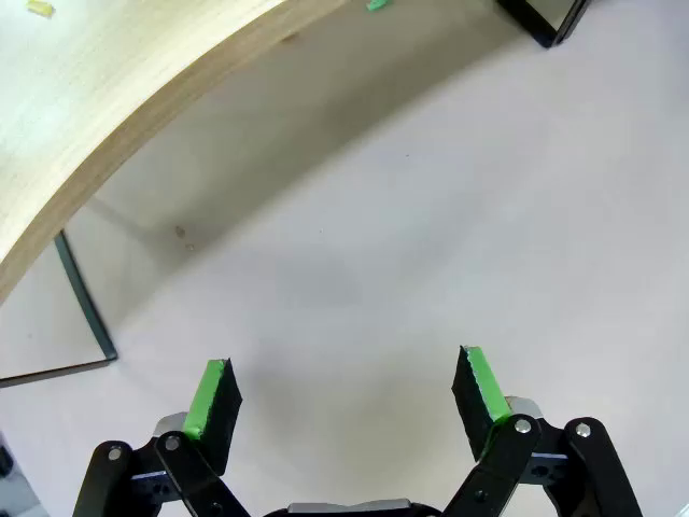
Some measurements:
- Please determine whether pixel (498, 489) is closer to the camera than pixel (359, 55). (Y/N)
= Y
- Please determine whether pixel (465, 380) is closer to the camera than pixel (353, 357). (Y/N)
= Y
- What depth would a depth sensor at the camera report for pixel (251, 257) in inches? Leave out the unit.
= 9.7
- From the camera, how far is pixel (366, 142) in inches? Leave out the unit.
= 9.5
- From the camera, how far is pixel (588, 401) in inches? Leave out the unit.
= 8.5
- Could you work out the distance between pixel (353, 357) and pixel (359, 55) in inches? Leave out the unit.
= 8.0
